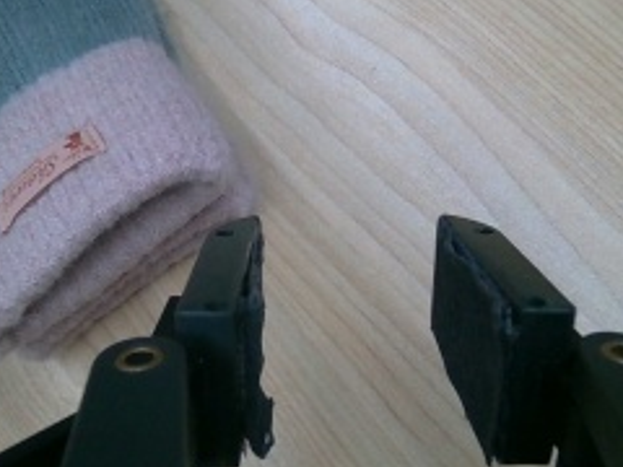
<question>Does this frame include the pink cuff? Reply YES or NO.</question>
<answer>YES</answer>
